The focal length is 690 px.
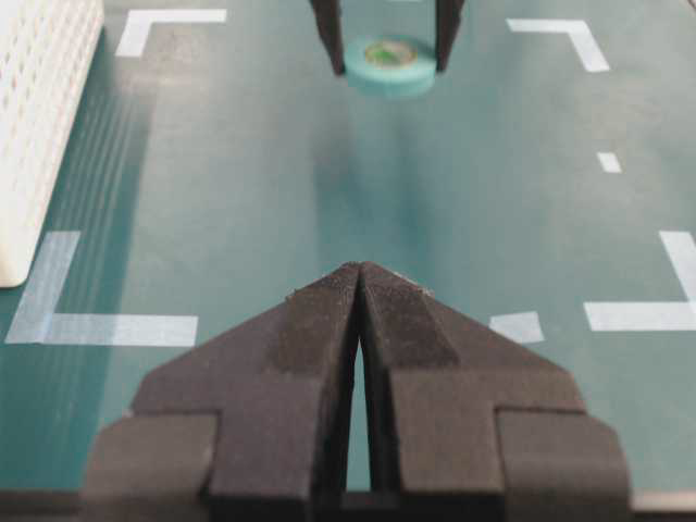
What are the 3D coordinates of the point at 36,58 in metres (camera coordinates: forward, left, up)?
(0.346, 0.150, 0.100)

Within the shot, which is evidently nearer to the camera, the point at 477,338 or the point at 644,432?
the point at 477,338

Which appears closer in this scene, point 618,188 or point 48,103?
point 48,103

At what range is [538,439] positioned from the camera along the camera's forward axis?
0.240 ft

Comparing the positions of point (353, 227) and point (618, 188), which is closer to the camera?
point (353, 227)

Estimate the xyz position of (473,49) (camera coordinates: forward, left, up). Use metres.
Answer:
(0.494, -0.099, 0.148)

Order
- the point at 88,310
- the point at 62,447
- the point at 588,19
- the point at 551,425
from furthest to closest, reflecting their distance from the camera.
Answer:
1. the point at 588,19
2. the point at 88,310
3. the point at 62,447
4. the point at 551,425

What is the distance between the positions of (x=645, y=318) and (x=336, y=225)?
0.162 metres

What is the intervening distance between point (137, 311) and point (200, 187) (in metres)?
0.089

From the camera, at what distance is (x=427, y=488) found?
6.9cm

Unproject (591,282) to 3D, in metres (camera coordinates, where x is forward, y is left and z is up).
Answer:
(0.353, -0.130, -0.013)

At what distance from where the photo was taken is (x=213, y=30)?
1.619 feet

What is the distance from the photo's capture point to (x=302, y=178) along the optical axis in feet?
1.292

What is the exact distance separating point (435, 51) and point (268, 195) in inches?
4.62

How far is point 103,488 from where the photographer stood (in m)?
0.070

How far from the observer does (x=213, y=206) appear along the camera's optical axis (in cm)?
37.6

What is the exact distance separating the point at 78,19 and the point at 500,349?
408 millimetres

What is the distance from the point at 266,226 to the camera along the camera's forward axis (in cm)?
36.7

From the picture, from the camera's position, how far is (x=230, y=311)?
329 mm

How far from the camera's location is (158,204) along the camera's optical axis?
1.227 ft

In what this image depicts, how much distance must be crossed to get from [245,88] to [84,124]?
0.103 m

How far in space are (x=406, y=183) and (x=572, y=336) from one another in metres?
0.127

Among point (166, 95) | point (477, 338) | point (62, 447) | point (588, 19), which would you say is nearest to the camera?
point (477, 338)
